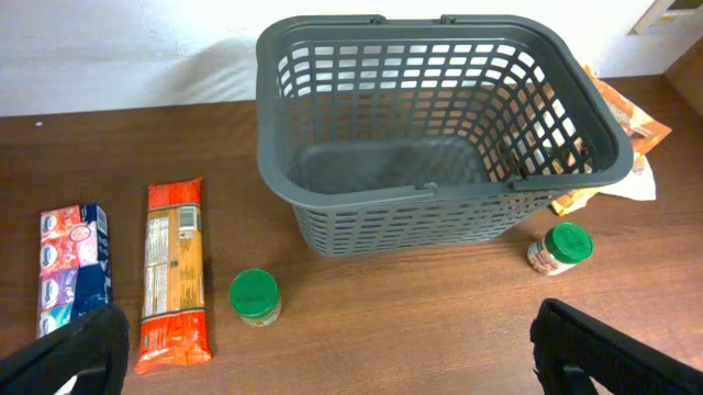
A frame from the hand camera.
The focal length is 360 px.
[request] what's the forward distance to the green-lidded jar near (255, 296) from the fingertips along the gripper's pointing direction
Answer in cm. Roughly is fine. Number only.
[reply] 30
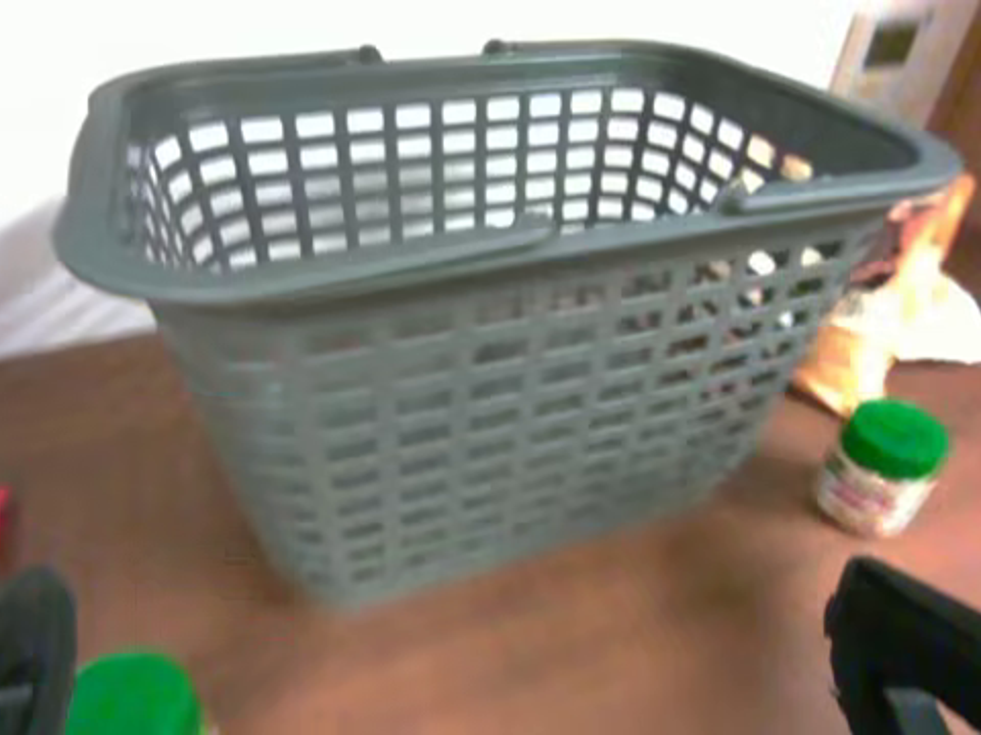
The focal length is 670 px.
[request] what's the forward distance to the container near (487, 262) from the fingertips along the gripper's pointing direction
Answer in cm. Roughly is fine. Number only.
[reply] 16
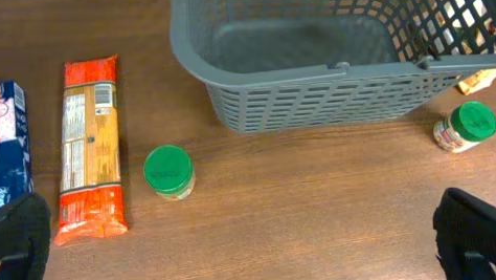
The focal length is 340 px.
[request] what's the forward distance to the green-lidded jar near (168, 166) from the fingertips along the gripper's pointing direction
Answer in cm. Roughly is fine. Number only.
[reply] 31
